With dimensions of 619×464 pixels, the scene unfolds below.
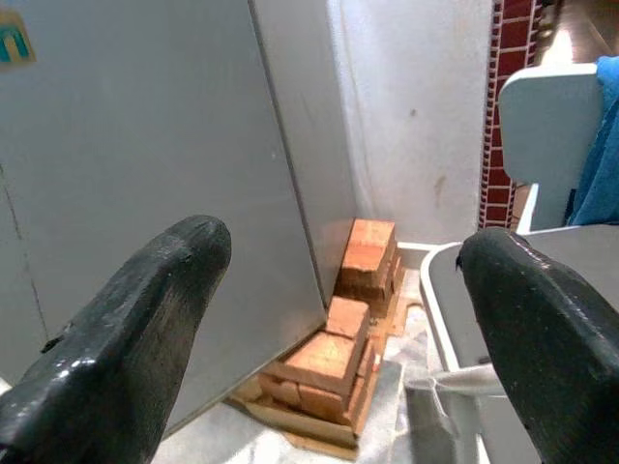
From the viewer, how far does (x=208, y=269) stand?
88 millimetres

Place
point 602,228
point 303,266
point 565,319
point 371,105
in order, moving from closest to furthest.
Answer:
1. point 565,319
2. point 602,228
3. point 303,266
4. point 371,105

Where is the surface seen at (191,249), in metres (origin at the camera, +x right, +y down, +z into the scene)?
(-0.024, 0.004, 0.080)

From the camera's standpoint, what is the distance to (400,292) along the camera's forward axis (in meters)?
1.064

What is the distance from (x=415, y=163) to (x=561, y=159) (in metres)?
0.396

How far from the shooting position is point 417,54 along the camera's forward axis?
2.695 feet

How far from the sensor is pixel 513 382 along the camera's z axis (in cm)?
8.0

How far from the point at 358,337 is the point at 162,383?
0.754 meters

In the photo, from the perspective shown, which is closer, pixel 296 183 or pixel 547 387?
pixel 547 387

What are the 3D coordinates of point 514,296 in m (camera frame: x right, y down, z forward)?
(0.041, 0.014, 0.078)

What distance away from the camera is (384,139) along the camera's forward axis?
37.42 inches

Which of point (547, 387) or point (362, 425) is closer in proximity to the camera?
point (547, 387)

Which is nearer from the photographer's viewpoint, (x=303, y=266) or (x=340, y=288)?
(x=303, y=266)

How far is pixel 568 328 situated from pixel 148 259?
74mm

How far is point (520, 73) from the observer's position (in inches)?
21.38

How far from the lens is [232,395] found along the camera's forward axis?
90.7cm

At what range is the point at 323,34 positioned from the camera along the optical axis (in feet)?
2.636

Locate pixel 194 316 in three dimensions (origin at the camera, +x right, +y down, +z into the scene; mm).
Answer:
(-25, 19, 85)

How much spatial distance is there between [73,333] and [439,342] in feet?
1.540

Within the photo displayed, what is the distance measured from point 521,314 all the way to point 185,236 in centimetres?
6.9

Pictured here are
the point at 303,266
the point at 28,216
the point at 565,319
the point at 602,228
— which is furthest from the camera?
the point at 303,266

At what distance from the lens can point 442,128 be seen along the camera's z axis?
2.893ft

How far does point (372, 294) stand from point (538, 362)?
35.32 inches
